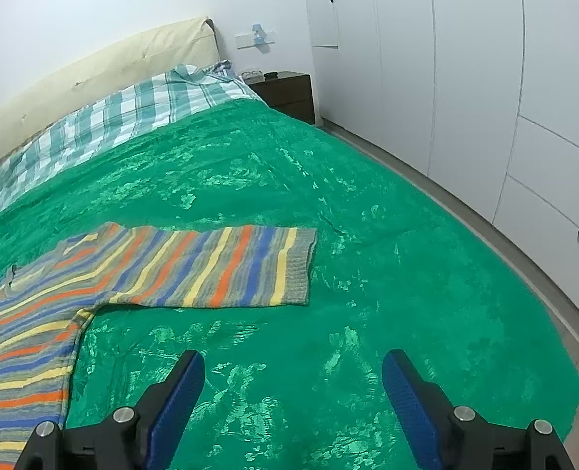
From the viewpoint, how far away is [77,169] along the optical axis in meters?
0.792

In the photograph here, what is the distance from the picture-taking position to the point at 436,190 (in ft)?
3.793

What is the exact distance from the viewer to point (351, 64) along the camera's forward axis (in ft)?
4.647

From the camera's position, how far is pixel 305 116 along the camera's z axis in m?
1.663

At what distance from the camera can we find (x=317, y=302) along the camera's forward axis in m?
0.248

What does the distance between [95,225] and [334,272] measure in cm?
40.9

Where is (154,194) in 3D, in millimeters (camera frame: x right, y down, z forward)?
(-229, -75, 467)

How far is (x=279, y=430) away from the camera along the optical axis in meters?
0.168

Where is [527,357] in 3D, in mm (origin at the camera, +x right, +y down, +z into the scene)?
(192, 90, 164)

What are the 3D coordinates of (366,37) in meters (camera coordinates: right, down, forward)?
(0.369, -0.995, 1.194)

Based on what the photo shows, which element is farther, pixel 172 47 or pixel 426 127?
pixel 172 47

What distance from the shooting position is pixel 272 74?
1.590 metres

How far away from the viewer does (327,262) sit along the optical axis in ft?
0.924

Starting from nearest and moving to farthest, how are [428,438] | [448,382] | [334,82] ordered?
[428,438] → [448,382] → [334,82]

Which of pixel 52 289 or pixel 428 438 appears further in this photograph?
pixel 52 289

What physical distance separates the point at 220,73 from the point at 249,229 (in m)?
1.442

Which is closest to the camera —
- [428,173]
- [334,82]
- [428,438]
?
[428,438]

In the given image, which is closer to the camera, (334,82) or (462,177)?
(462,177)

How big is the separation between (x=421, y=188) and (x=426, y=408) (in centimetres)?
134.6

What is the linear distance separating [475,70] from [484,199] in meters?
0.467

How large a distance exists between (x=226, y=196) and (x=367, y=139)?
1.343m

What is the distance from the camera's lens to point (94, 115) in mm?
1163

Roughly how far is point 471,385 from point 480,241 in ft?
0.513
